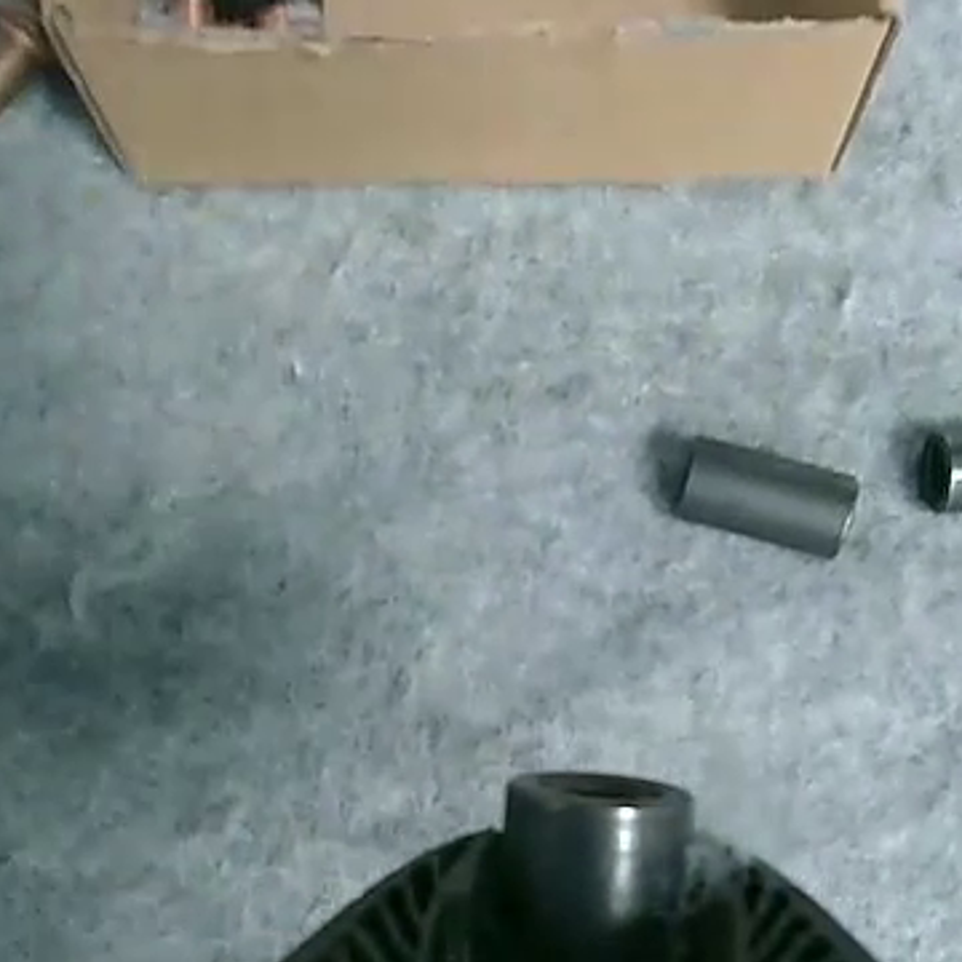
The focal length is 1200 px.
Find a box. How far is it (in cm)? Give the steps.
Pixel: (391, 92)
Opposite edges: (81, 93), (869, 93)
Size in the image = 869 - 81 = 788 px
Physical size: about 15.1 cm
Distance from the camera = focal length * physical size / size in the image = 1200 * 15.1 / 788 = 23.0 cm
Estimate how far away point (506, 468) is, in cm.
24.9
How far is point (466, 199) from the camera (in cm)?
26.3
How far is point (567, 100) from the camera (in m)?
0.236
